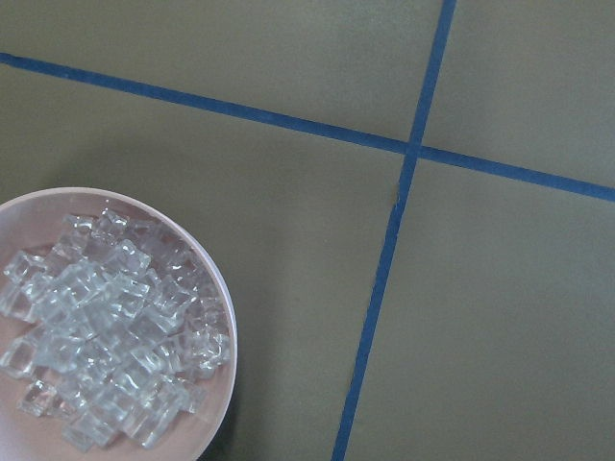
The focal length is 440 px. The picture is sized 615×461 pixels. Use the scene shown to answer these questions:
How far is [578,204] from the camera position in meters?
0.35

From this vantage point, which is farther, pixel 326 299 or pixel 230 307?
pixel 326 299

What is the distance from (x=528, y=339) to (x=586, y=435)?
0.302 feet

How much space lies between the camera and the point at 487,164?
35.3cm

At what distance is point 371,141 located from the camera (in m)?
0.36

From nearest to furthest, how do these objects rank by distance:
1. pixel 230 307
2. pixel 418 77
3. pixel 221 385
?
pixel 230 307 < pixel 221 385 < pixel 418 77

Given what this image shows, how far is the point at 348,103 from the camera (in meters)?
0.36

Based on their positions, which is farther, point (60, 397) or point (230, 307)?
point (60, 397)

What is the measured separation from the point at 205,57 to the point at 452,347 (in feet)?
1.01

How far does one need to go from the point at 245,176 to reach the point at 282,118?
5.6cm

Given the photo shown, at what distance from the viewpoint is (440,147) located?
354mm

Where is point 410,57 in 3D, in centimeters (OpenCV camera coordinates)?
(8.1, -13.6, 35.2)

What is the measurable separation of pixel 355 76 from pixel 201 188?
154mm

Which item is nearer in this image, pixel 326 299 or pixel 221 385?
pixel 221 385

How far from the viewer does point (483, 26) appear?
0.35 meters

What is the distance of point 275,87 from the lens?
358 mm

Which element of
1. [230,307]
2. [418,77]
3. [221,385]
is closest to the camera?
[230,307]

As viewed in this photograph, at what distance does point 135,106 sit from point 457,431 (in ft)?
1.23

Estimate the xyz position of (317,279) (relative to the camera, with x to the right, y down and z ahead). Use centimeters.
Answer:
(0.7, 4.1, 36.2)

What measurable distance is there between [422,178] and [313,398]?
0.656ft

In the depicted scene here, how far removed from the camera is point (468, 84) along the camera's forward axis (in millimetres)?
351

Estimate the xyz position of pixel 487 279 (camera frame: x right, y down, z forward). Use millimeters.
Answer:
(143, 41, 356)

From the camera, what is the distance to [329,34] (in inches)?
13.95
